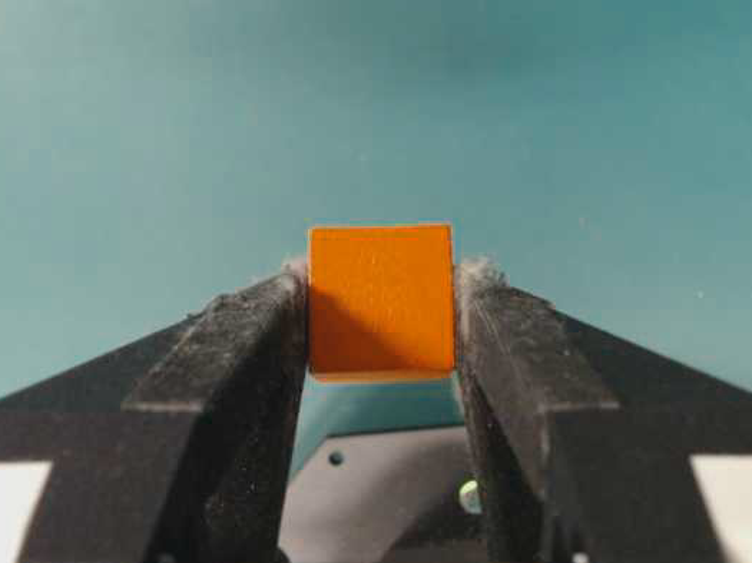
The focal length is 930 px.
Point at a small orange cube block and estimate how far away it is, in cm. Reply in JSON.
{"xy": [383, 301], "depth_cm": 13.9}
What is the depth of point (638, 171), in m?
0.323
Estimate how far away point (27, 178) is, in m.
0.339
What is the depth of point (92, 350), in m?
0.336
